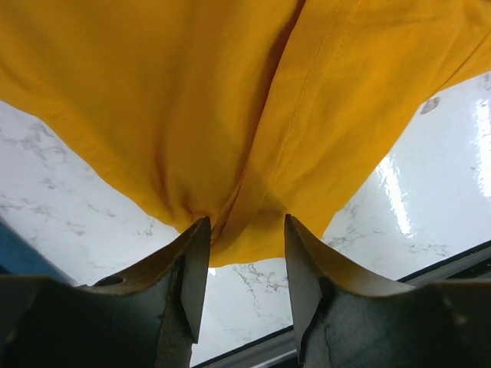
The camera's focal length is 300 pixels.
How far ahead, along the approach direction, is the yellow cloth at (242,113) from the gripper fingers, in centimetres? Leave out the unit.
Answer:
3.3
